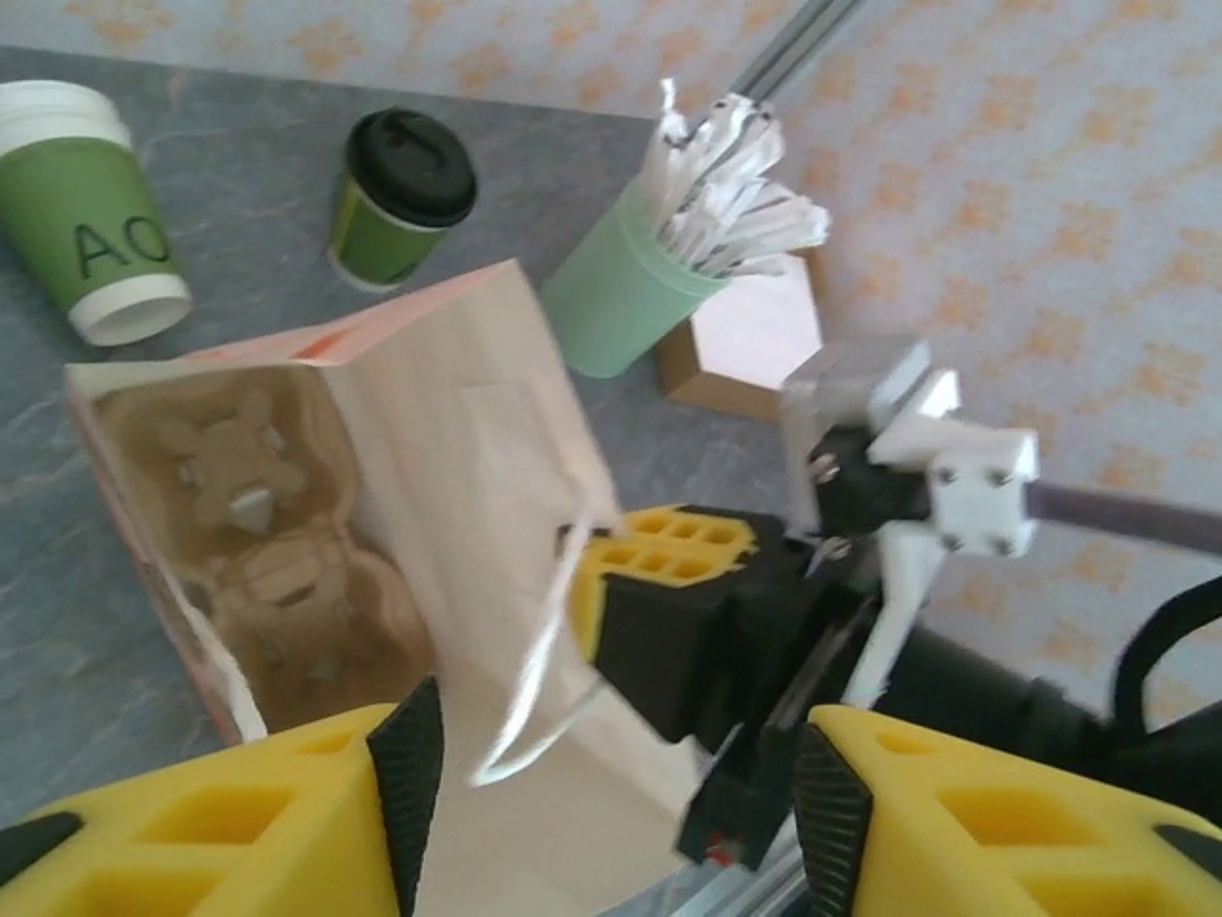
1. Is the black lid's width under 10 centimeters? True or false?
True.
